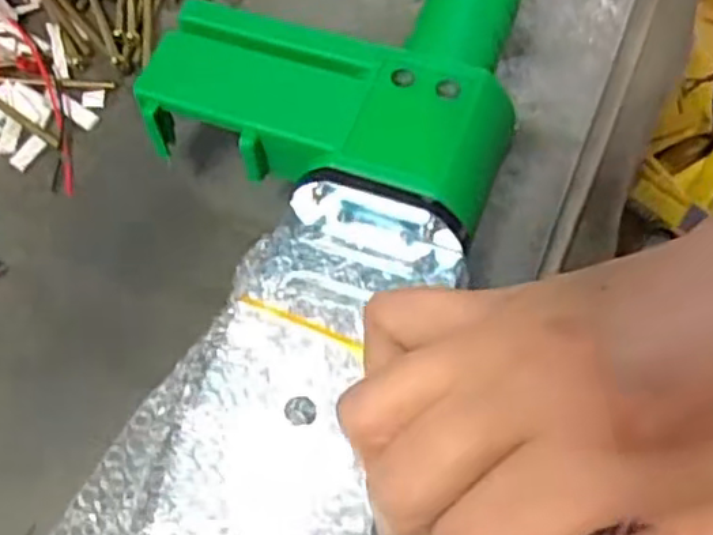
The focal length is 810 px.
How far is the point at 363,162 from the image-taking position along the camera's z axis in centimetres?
24.3

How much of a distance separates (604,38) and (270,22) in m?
0.150

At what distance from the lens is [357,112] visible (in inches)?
9.88

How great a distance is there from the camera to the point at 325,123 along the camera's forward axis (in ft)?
0.820

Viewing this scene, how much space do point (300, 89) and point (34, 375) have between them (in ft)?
0.412

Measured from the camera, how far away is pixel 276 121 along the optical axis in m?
0.251

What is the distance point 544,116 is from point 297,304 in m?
0.137

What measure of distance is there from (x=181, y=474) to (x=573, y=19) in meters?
0.247

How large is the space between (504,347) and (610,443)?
1.34 inches

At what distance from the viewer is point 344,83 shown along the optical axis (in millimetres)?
258

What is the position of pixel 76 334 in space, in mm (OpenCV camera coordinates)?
(-94, 22, 262)

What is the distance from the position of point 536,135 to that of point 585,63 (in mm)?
47

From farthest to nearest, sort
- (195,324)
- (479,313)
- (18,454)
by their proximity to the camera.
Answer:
1. (195,324)
2. (18,454)
3. (479,313)

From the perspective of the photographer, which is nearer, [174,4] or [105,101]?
[105,101]

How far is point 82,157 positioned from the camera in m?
0.303

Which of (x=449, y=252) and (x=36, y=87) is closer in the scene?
(x=449, y=252)

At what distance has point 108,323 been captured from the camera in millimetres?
264

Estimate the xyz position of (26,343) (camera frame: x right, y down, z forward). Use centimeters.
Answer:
(-11.0, 2.5, 25.9)

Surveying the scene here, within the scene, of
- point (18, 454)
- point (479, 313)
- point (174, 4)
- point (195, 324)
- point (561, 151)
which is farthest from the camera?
point (174, 4)

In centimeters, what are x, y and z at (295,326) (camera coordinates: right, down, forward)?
(-1.8, 1.7, 23.7)

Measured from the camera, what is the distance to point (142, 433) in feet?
0.749

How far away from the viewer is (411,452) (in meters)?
0.184

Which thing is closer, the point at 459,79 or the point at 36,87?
the point at 459,79
